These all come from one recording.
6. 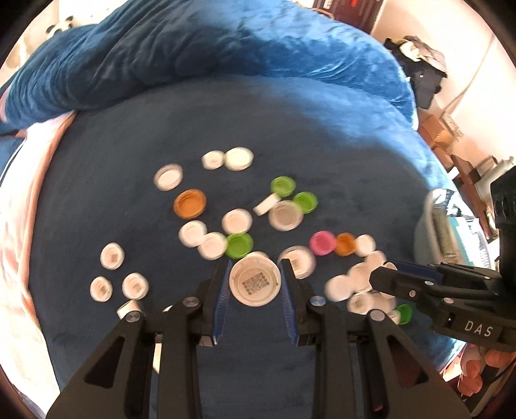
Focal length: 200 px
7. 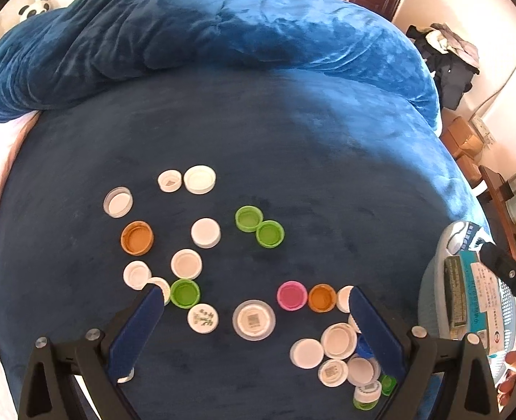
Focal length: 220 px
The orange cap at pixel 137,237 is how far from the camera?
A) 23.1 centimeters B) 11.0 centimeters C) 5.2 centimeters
A
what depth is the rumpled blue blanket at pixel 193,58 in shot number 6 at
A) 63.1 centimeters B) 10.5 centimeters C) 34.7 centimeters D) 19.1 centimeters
C
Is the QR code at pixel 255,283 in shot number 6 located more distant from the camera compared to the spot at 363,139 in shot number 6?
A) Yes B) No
B
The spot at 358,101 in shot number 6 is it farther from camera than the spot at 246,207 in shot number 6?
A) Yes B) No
A
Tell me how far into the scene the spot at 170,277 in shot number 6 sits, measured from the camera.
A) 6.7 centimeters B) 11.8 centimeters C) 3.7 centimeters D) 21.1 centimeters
D
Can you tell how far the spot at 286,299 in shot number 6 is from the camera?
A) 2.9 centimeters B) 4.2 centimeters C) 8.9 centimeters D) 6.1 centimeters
C
